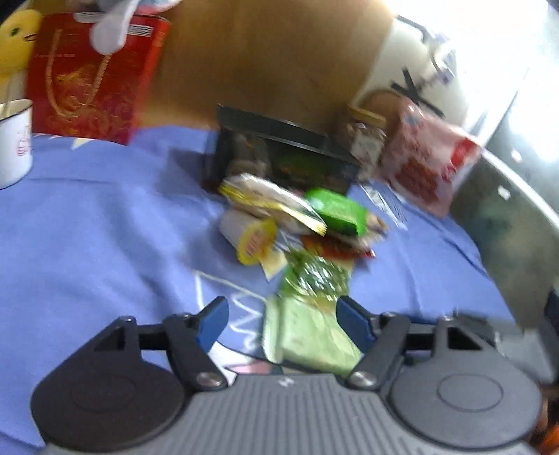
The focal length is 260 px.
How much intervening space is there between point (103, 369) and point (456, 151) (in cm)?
67.4

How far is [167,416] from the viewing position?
0.043m

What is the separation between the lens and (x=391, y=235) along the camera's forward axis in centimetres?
38.6

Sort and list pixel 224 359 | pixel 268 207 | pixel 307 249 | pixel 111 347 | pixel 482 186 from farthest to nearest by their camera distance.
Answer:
1. pixel 482 186
2. pixel 307 249
3. pixel 268 207
4. pixel 224 359
5. pixel 111 347

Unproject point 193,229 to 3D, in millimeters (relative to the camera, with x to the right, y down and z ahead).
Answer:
(-89, -11, 236)

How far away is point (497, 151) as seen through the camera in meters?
0.536

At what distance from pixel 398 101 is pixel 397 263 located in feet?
1.372

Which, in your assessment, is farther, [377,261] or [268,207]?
[377,261]

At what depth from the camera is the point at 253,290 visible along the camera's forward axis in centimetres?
21.6

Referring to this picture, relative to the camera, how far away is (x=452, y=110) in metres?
0.584

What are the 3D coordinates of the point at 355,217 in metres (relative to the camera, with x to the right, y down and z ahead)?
(0.077, -0.026, 0.281)

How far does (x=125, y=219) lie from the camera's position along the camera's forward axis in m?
0.205

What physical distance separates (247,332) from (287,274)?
0.075 meters

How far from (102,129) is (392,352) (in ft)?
1.342

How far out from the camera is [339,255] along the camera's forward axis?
29.1cm

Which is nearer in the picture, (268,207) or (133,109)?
(268,207)

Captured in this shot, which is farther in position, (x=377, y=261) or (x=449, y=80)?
(x=449, y=80)

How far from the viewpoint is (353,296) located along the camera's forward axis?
0.852ft

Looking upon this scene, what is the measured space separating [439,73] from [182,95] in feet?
1.819

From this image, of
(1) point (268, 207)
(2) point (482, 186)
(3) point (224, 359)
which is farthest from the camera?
(2) point (482, 186)

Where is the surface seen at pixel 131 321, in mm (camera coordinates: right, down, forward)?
(-59, 31, 83)

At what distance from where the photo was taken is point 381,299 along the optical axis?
272 millimetres

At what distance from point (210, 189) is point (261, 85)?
27.1 centimetres
